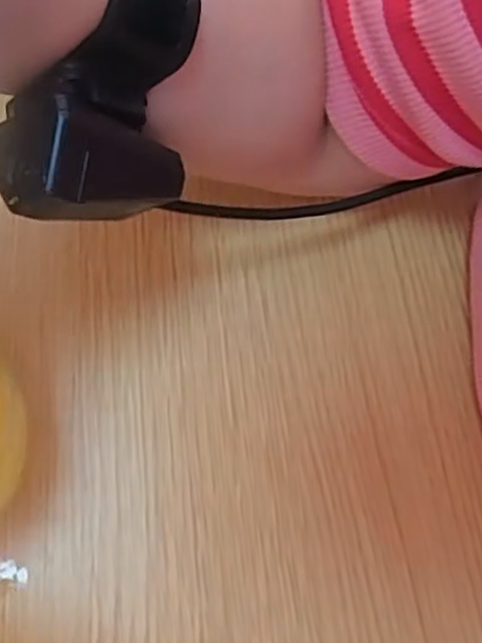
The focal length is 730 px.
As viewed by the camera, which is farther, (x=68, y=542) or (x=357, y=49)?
(x=68, y=542)

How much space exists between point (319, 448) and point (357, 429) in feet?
0.060

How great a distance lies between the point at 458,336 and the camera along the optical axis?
1.155 ft

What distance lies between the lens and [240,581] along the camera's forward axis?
310 millimetres

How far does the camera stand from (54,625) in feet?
0.973

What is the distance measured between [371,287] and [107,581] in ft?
0.554

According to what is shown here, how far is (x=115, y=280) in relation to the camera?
0.333 meters

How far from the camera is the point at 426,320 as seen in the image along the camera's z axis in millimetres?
352

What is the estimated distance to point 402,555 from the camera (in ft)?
1.051

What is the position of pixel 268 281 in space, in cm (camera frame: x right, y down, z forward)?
(1.2, -2.0, 34.7)

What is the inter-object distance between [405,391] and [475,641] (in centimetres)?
9.1

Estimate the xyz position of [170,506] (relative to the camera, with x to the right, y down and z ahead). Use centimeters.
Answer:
(-3.0, 7.2, 31.4)

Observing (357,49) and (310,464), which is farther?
(310,464)

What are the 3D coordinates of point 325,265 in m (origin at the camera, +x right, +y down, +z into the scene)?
(0.039, -0.028, 0.354)

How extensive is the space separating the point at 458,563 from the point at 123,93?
22.4cm

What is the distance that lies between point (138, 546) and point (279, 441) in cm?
7.0

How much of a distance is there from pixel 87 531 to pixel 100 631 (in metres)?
0.034

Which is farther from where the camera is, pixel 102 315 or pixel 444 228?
pixel 444 228

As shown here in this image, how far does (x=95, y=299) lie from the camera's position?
330mm

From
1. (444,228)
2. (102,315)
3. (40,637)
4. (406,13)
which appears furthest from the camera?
(444,228)

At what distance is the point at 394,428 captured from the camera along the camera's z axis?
33.3 centimetres

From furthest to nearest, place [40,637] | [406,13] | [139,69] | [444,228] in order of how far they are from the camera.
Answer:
[444,228]
[40,637]
[406,13]
[139,69]

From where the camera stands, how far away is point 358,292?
0.352 metres
